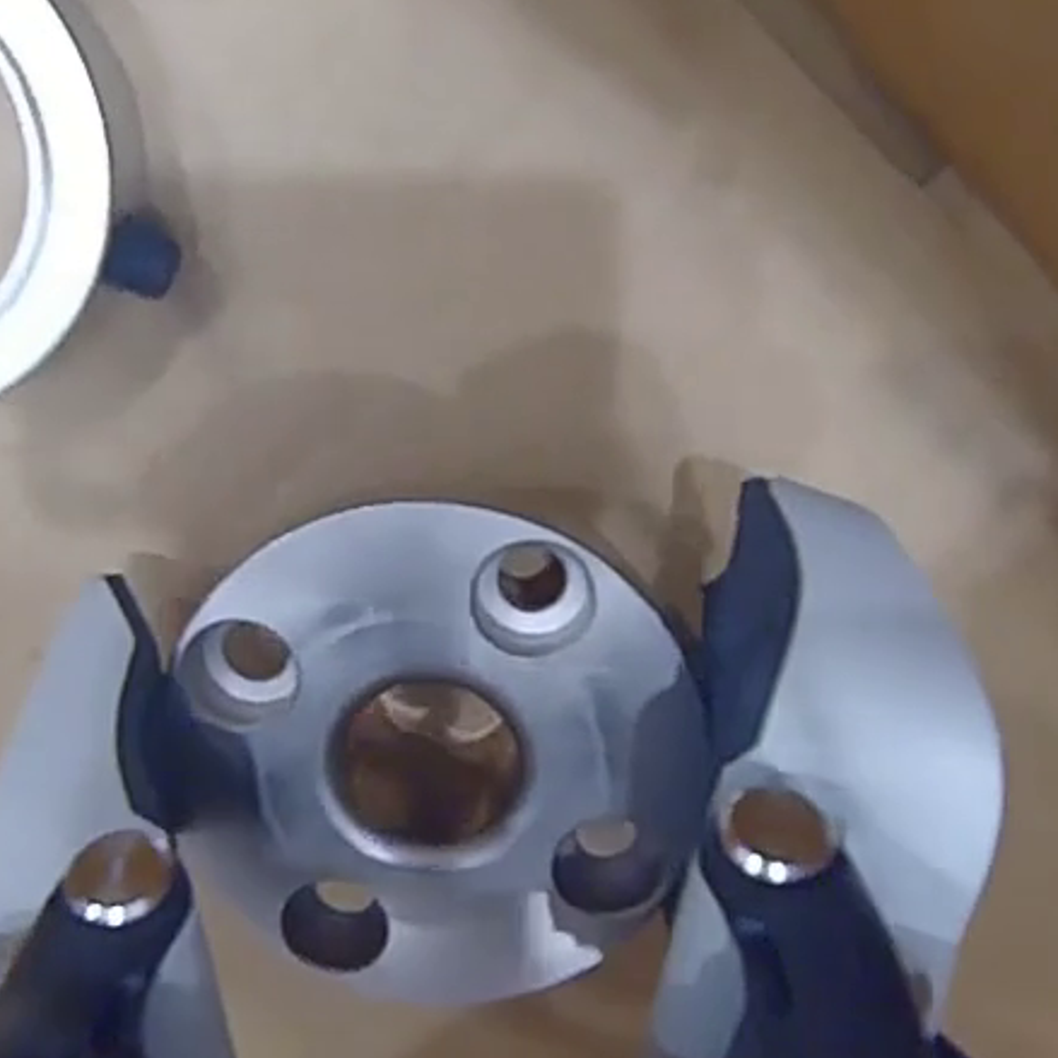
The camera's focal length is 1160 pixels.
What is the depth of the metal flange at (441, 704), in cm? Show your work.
Actual size ≈ 5.1 cm
Opposite edges: (433, 503), (454, 1004)
Apparent size = √((454 - 433)² + (1004 - 503)²) = 501 px
Distance = focal length · actual size / apparent size = 1160 · 5.1 / 501 = 11.8 cm
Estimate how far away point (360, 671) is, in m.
0.109
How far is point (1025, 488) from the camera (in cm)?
12.8
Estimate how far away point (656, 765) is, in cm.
11.0
